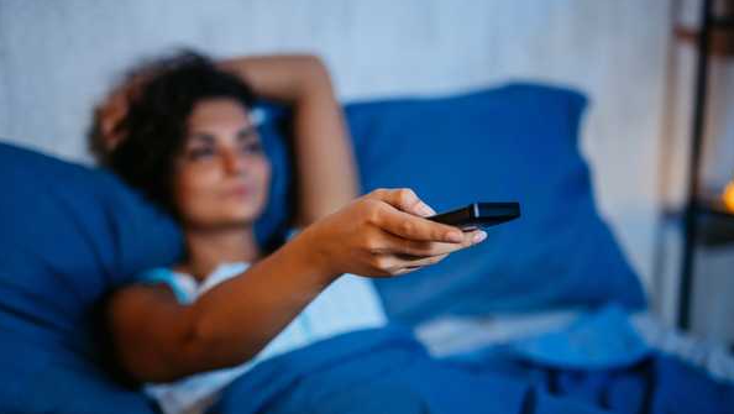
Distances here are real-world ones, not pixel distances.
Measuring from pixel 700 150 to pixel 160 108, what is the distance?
4.67 ft

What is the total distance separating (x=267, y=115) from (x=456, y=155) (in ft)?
1.26

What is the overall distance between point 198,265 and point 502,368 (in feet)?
1.79

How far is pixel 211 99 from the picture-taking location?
43.4 inches

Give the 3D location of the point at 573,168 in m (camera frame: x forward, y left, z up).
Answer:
(1.39, -0.45, 0.08)

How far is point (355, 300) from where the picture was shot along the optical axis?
1042mm

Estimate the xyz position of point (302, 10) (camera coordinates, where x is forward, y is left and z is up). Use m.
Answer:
(1.35, 0.14, 0.41)

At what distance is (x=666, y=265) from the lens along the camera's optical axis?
6.28ft

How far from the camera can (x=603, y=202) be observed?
183cm

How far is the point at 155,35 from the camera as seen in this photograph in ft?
3.95

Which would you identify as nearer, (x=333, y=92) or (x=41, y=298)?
(x=41, y=298)

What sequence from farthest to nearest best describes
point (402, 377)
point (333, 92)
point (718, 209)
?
point (718, 209), point (333, 92), point (402, 377)

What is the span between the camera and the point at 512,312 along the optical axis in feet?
4.29

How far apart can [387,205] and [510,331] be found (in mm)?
800

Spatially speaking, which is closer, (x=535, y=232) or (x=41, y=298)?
(x=41, y=298)

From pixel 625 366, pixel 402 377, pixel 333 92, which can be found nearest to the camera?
pixel 402 377

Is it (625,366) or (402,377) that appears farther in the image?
(625,366)

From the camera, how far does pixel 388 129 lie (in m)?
1.31

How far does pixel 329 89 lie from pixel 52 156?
0.51 m

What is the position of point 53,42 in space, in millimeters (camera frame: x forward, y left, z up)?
(1108, 540, 283)

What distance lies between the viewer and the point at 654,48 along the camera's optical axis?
1835 mm

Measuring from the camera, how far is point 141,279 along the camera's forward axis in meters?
1.02

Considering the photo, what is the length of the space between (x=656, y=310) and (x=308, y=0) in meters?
1.37
